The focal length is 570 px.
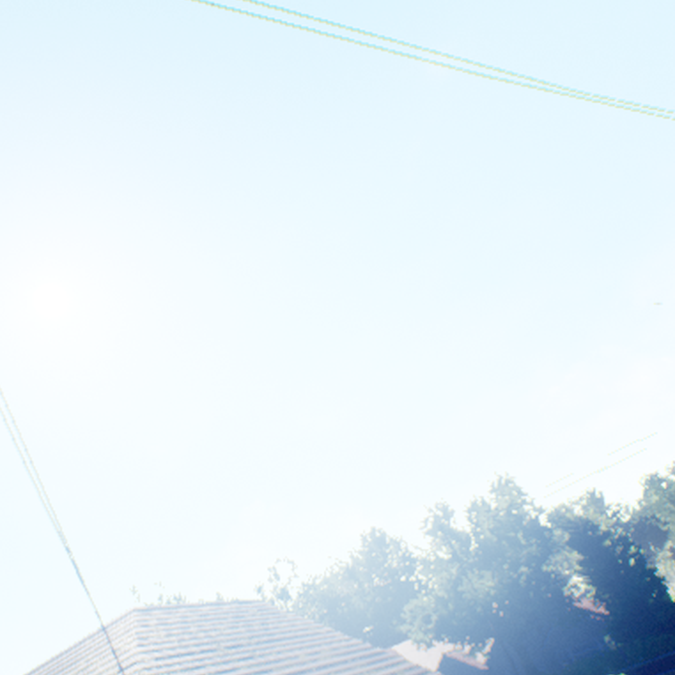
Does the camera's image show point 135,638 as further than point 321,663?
No

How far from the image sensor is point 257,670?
1146 centimetres

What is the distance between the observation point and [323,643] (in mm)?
14767

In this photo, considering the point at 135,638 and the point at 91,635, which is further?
the point at 91,635

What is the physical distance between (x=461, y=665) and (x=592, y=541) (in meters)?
16.4

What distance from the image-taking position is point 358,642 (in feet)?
52.0

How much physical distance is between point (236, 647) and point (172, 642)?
1.63 m

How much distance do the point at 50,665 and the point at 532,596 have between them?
31793 millimetres

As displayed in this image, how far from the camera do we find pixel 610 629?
3727cm

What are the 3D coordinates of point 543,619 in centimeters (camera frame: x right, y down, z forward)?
(1257, 1823, 3594)

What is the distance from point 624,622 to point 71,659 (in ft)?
116

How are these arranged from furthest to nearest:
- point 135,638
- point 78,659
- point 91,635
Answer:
1. point 91,635
2. point 78,659
3. point 135,638

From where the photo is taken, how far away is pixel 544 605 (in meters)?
37.0

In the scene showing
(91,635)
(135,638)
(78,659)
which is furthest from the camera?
(91,635)

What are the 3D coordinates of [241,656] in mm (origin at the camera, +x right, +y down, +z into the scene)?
(-2250, 7548, 12090)

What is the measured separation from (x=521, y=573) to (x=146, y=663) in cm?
3761

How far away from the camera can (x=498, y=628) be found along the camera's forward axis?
121 ft

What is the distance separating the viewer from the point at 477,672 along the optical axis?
44.8 meters

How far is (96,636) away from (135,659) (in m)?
4.30

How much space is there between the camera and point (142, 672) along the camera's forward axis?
9.75 meters

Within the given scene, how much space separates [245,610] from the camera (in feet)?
53.3

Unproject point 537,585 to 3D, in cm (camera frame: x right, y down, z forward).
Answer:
(1395, 1842, 4129)
